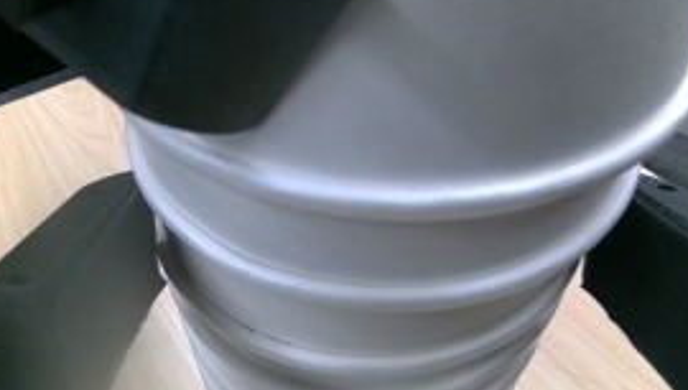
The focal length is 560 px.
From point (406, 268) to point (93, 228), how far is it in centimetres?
4.3

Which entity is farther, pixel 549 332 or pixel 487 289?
pixel 549 332

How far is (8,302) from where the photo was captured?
62 mm

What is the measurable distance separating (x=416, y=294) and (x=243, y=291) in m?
0.022

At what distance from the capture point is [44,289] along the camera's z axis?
0.206 ft

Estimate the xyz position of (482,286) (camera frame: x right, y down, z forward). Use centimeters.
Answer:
(1.6, 1.0, 6.5)

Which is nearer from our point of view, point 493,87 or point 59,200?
point 493,87

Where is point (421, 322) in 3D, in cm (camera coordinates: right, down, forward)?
(1.0, 1.6, 7.0)

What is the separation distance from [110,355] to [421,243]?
0.156 feet

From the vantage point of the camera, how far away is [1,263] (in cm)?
6.7

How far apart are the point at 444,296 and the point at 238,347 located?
3.2 centimetres

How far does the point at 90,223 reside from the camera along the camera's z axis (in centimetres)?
7.5

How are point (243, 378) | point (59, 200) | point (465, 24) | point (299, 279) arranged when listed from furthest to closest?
point (59, 200)
point (243, 378)
point (299, 279)
point (465, 24)

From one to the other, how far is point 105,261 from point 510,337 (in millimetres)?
57

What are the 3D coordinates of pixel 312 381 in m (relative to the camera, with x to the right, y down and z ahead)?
(-0.005, 0.026, 0.080)

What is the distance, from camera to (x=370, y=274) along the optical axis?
0.205 ft

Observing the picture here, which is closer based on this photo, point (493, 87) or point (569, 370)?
point (493, 87)

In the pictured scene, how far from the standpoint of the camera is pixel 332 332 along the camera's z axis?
72mm

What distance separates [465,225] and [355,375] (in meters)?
0.031

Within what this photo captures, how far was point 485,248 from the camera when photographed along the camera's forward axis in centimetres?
6.1

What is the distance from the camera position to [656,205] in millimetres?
85

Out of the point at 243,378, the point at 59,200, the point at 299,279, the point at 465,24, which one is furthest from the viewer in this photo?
the point at 59,200

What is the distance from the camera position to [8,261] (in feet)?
0.220
